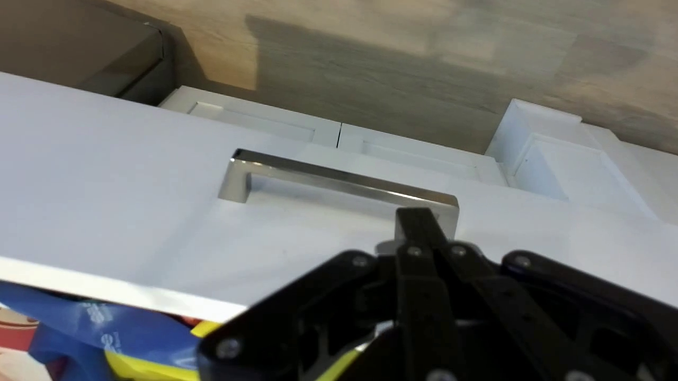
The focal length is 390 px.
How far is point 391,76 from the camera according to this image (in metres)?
1.004

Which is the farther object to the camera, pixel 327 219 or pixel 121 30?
pixel 121 30

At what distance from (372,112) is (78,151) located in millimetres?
887

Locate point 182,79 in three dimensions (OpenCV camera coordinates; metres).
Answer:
(-0.434, -0.310, 1.060)

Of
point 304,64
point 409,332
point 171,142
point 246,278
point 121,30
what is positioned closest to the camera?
point 409,332

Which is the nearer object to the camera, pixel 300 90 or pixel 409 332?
pixel 409 332

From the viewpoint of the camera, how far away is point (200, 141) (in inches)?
11.02

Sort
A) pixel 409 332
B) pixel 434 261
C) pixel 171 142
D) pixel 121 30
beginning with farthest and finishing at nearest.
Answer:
pixel 121 30 > pixel 171 142 > pixel 434 261 > pixel 409 332

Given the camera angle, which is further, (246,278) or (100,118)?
(100,118)

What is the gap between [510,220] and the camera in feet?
0.925

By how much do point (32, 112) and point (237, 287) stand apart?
207 millimetres

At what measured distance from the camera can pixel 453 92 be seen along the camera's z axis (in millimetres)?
1014

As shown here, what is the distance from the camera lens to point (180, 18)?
37.72 inches

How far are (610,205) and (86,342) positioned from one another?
0.842m

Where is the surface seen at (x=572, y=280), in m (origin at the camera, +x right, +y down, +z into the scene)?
(0.065, 0.025, 0.110)

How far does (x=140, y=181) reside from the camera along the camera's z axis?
236mm

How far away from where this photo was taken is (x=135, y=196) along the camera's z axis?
8.90 inches

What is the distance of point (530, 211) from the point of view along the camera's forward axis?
0.972ft

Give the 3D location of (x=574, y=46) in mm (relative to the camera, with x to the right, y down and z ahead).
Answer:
(546, -343, 913)

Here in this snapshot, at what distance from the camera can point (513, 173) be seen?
37.20 inches

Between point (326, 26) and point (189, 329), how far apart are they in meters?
0.846

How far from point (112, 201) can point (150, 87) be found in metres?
0.785

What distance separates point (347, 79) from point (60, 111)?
81.1cm
